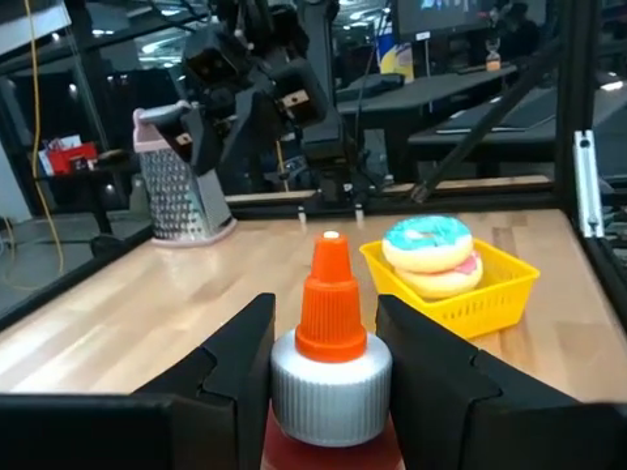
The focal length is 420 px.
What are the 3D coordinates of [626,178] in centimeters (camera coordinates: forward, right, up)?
(66.7, 46.8, 8.5)

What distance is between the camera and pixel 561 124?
60.8 centimetres

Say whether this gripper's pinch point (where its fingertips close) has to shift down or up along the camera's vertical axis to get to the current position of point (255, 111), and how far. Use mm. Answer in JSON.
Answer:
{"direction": "up", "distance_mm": 136}

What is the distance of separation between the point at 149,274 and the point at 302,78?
42.6cm

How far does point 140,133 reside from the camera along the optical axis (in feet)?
2.405

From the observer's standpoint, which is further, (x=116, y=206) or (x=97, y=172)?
(x=116, y=206)

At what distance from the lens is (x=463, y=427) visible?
0.208 ft

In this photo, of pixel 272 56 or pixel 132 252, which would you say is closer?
pixel 272 56

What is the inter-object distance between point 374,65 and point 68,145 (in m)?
2.054

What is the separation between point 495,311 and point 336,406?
1.139 feet

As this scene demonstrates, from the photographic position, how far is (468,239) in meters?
0.401

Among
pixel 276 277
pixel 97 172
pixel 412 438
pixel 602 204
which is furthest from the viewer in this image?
pixel 97 172

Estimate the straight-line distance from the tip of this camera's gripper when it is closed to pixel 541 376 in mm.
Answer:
308

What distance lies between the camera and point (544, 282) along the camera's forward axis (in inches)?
18.64

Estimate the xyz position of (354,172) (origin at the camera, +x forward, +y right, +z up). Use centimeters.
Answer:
(74.9, 7.0, 10.8)

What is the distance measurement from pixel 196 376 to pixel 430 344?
0.042 m

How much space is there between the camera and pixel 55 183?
2631mm

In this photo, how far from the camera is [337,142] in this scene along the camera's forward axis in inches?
27.73

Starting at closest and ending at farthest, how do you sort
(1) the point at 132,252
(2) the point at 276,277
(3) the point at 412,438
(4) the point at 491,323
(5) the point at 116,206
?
1. (3) the point at 412,438
2. (4) the point at 491,323
3. (2) the point at 276,277
4. (1) the point at 132,252
5. (5) the point at 116,206

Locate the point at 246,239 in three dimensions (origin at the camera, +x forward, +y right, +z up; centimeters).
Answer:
(73.9, -12.0, -0.8)

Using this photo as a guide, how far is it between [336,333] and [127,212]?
14.228 feet

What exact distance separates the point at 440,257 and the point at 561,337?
0.125m

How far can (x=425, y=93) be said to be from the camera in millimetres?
1123

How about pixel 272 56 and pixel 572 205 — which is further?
pixel 572 205

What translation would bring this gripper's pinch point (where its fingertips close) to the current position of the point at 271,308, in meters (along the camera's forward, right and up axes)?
(-0.015, -0.012, 0.004)

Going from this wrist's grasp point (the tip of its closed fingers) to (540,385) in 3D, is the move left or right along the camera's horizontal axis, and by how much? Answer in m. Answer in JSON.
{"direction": "right", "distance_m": 0.032}

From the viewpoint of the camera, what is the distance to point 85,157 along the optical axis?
253.7 cm
